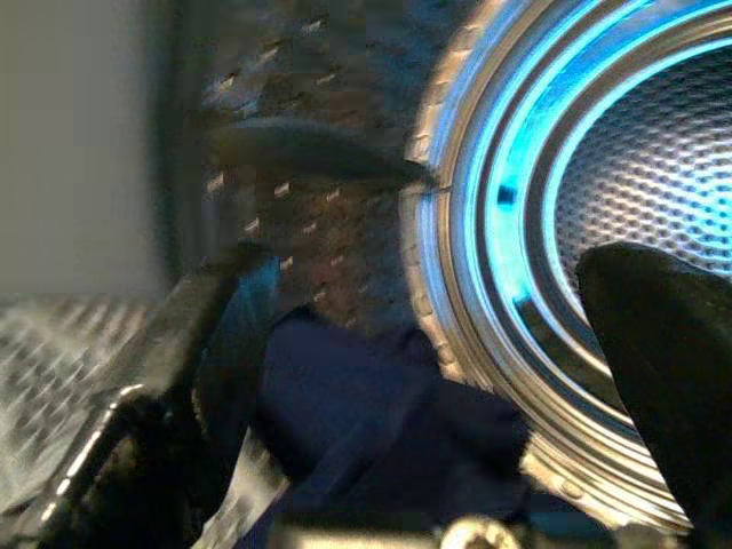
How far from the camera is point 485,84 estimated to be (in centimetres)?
51.5

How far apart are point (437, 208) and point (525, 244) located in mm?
111

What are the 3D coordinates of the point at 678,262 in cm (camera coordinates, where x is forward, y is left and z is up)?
(8.3, -5.7, 0.1)

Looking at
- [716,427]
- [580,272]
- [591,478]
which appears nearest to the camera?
[716,427]

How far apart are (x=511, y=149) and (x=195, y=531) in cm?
52.5

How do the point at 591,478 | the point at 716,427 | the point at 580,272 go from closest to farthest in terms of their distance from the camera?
the point at 716,427, the point at 580,272, the point at 591,478

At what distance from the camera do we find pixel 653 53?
470 millimetres

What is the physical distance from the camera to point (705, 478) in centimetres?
6.6

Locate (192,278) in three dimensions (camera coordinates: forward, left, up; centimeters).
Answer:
(7.7, 2.9, -0.2)

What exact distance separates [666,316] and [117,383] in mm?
79

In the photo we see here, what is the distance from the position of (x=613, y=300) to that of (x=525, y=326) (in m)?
0.48

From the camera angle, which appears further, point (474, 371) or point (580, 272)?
point (474, 371)

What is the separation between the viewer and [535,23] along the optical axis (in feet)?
1.57

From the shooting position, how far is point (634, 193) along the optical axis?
19.46 inches

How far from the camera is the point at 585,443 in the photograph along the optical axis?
46.2cm

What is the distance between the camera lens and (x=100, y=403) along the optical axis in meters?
0.06

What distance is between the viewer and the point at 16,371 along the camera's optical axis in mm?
143

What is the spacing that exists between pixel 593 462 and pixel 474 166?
1.104ft

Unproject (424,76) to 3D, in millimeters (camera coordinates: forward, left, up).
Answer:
(514, -66, 213)

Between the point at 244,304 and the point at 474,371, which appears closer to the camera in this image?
the point at 244,304

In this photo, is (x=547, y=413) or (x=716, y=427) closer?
(x=716, y=427)

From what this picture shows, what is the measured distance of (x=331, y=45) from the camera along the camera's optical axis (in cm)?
40.9

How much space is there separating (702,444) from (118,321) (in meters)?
0.19
